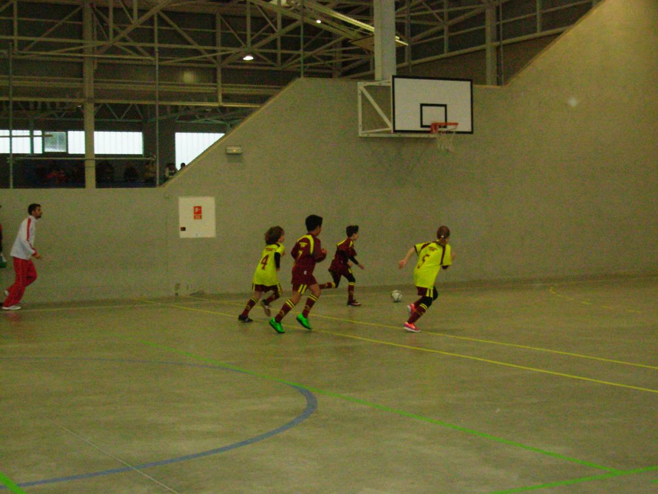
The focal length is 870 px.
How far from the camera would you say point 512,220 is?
2331 centimetres

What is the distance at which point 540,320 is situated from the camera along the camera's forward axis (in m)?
14.4

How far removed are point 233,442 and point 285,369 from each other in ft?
10.9

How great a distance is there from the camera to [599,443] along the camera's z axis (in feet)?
21.0

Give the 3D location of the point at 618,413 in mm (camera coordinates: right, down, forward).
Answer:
(2471, 1419, 7414)

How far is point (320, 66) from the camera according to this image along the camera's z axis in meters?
36.3

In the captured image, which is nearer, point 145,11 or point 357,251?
point 357,251

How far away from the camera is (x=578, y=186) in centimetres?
2402

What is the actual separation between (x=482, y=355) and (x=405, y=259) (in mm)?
2332

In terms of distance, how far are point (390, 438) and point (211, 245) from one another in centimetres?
1403

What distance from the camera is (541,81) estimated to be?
2339 cm

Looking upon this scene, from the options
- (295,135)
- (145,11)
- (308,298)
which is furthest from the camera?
(145,11)

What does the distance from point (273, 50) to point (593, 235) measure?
1434cm

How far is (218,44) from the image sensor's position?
1255 inches

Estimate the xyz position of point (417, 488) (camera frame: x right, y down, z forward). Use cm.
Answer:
(55, 149, 537)

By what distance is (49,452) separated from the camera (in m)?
6.30

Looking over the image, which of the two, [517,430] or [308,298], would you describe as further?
[308,298]

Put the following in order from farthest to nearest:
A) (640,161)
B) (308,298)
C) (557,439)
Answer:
1. (640,161)
2. (308,298)
3. (557,439)

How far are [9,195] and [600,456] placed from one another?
15.5 m

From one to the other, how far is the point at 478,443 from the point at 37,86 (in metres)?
27.3

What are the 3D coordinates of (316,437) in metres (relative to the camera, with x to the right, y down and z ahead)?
(-0.09, 1.47, 6.69)

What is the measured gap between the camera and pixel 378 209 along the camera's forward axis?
71.7 ft
